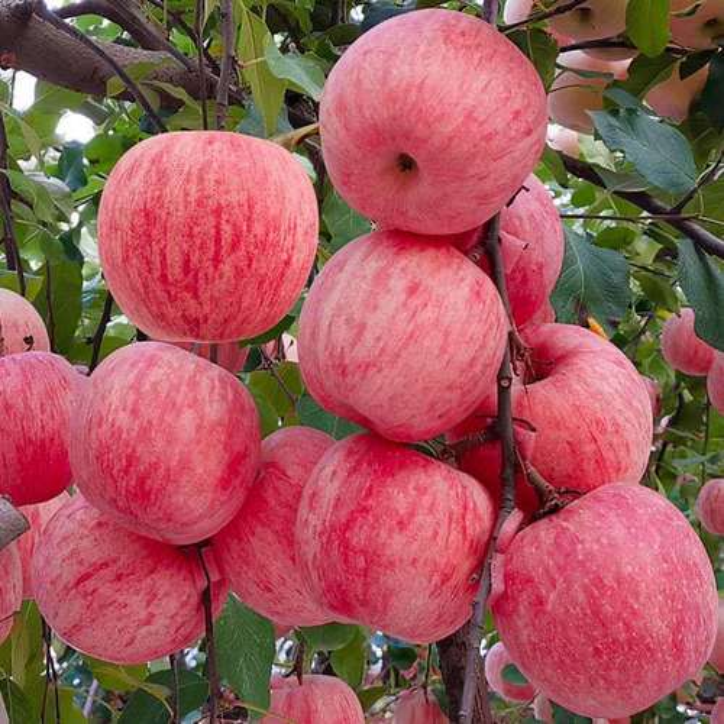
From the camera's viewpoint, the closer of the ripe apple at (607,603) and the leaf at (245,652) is the ripe apple.
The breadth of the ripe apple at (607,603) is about 3 inches.
